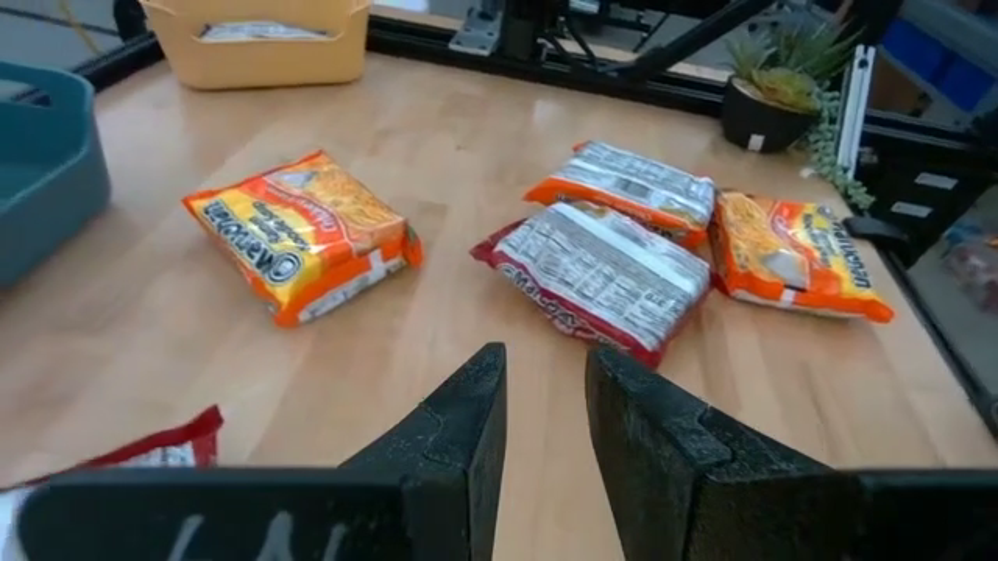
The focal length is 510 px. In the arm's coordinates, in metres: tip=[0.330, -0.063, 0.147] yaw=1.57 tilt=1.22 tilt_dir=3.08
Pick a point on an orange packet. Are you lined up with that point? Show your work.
Orange packet: at (612, 178)
Where the gripper would land if lowered vertically: below the image
Error right in the image ≈ 0.092 m
Error up in the image ≈ 0.289 m
Image right, in the arm's axes = (cos(yaw), sin(yaw)) = (cos(1.57), sin(1.57)) = (0.001, 1.000)
Image up, in the arm's axes = (-sin(yaw), cos(yaw)) = (-1.000, 0.001)
Move = error right · image right + error up · image up = 0.092 · (0.001, 1.000) + 0.289 · (-1.000, 0.001) = (-0.289, 0.092) m
Target = tip + move = (0.330, -0.063) + (-0.289, 0.092) = (0.041, 0.029) m
Length of the move = √((-0.289)² + 0.092²) = 0.303 m
Lined up (within 0.02 m)? 0.303 ≥ 0.02, so no
